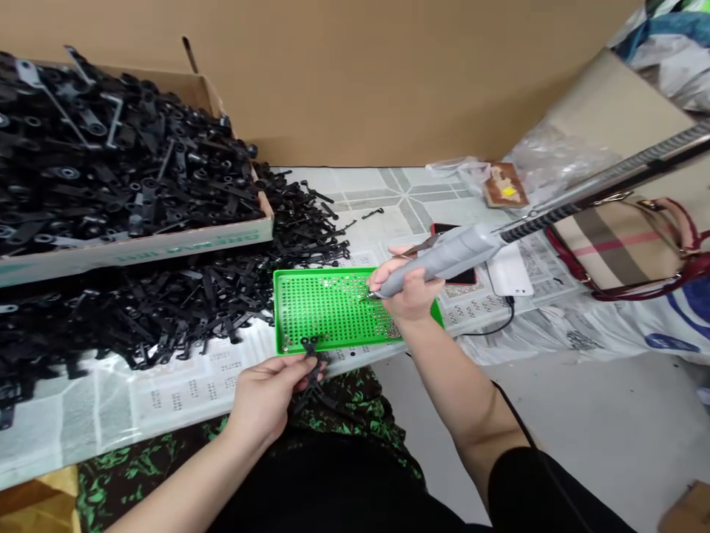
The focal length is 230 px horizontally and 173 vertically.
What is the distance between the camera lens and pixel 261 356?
0.306 metres

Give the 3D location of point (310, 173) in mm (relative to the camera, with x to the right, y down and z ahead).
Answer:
(-88, -240, 452)

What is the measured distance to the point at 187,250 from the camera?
0.213 metres

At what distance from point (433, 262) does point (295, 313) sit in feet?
0.718

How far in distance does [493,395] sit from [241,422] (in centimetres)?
26.9

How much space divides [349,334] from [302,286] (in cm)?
11.9

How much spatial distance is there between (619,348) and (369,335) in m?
0.784

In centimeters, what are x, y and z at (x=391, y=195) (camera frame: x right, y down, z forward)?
(7.6, -19.4, 48.1)

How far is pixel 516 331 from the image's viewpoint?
31.57 inches

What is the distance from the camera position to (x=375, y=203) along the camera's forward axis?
1.519ft

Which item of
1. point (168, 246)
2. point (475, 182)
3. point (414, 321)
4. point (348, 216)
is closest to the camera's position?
point (168, 246)

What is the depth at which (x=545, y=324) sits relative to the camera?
70.8cm

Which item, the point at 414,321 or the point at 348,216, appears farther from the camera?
the point at 348,216

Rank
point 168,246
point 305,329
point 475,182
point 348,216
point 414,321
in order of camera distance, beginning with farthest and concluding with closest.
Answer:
point 475,182, point 348,216, point 305,329, point 414,321, point 168,246

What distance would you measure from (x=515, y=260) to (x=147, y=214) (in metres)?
0.546

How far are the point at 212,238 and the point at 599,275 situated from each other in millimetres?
691

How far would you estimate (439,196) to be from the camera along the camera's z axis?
518mm

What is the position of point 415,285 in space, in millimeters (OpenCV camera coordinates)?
(58, 25, 223)

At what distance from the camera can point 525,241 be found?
0.527 m

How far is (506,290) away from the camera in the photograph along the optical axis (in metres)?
0.425

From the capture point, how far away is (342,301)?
1.165 feet

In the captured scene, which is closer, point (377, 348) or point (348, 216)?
point (377, 348)
